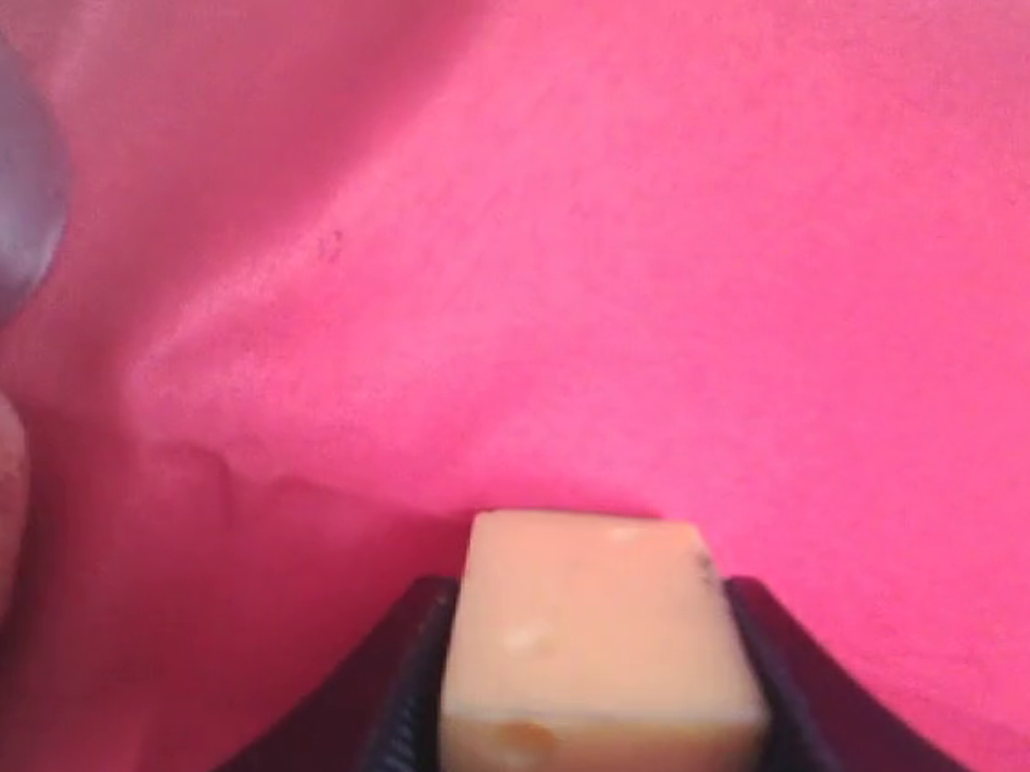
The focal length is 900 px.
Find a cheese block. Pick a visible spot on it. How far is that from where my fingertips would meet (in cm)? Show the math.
Where the fingertips would meet: at (593, 648), depth: about 12.0 cm
Cheese block: at (604, 714), depth: about 8.2 cm
Forward = object depth - fingertip depth = 8.2 - 12.0 = -3.8 cm
Right of the fingertips: about 0.1 cm
Down from the fingertips: about -0.5 cm
Total distance = sqrt(forward^2 + right^2 + down^2) = sqrt((-3.8)^2 + 0.1^2 + (-0.5)^2) = 3.8 cm
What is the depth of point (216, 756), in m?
0.122
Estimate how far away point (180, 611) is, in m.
0.123
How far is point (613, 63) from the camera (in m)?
0.139
